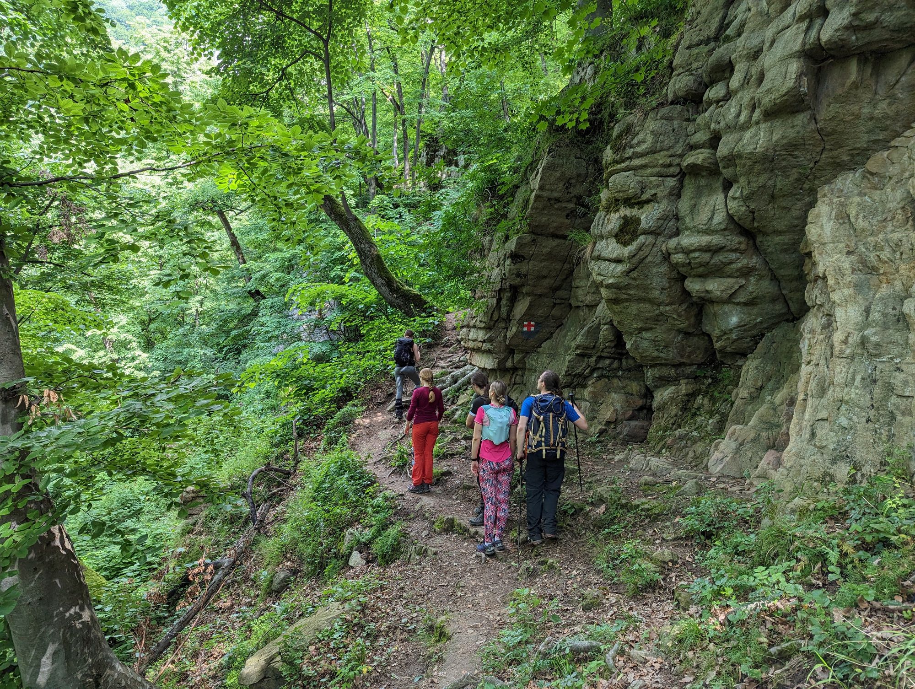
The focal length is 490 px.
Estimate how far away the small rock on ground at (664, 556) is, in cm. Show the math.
Endpoints: (650, 556), (679, 557)
Actual size ~ 27.6 cm
Apparent size = sqrt((679 - 650)**2 + (557 - 556)**2) = 29 px
Distance from the camera = focal length * actual size / apparent size = 490 * 27.6 / 29 = 466.3 cm
